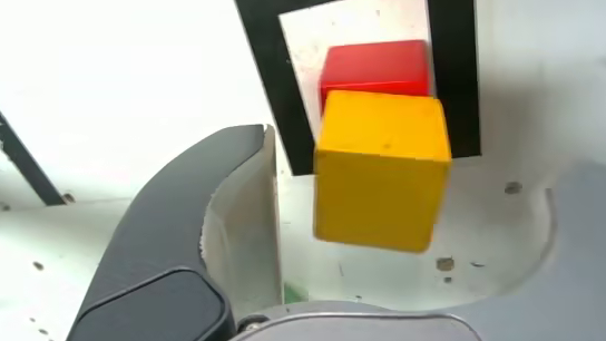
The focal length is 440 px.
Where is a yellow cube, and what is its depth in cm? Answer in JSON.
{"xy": [382, 153], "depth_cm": 13.4}
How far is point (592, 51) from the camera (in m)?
0.17
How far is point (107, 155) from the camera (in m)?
0.27
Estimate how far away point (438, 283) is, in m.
0.27
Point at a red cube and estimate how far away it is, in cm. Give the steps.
Pixel: (378, 67)
Edges: (320, 80), (428, 65)
Size in pixels = √((428 − 320)² + (80 − 65)²) = 109 px
Real size ≈ 4.2 cm
Distance from the camera = focal length × real size ÷ size in pixels = 440 × 4.2 ÷ 109 = 17.0 cm
